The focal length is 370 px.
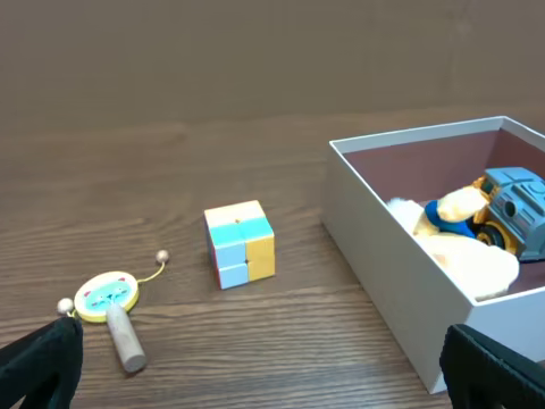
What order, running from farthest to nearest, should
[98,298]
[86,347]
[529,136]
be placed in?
[529,136] → [98,298] → [86,347]

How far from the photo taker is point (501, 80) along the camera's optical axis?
0.620 metres

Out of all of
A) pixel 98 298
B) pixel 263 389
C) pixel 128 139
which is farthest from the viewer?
pixel 128 139

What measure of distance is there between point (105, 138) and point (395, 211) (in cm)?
45.1

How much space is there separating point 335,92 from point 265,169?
0.710ft

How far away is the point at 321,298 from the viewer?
0.996ft

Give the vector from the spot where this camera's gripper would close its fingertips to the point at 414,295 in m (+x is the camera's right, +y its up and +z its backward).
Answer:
(0.092, -0.024, -0.137)

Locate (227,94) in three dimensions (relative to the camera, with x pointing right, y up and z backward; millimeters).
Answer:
(-71, 172, -577)

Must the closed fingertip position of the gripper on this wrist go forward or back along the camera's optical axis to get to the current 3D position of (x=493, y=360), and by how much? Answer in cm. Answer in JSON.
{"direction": "back", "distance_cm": 2.0}

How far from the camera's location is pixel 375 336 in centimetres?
27.3

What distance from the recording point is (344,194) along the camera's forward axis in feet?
1.036

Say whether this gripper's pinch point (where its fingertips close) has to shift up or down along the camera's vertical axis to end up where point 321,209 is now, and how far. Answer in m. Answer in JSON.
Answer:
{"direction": "up", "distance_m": 0.029}

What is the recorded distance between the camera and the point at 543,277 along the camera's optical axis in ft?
1.037

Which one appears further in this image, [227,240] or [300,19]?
[300,19]

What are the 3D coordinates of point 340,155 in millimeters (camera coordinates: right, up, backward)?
(56, 41, -311)

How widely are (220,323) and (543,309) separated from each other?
8.25 inches

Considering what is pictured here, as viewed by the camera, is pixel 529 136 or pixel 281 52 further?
pixel 281 52

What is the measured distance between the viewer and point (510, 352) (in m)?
0.076

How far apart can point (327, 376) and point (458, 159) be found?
0.265 meters

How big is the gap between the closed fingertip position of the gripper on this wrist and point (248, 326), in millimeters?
197

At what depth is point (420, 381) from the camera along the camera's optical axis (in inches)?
9.62

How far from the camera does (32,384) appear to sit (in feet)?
0.243

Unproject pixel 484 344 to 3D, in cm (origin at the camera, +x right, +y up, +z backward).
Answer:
(4.6, -3.0, -8.0)

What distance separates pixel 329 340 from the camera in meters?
0.272

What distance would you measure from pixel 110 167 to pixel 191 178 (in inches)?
4.69

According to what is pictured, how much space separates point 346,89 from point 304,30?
4.56 inches

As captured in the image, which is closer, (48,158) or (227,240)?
(227,240)
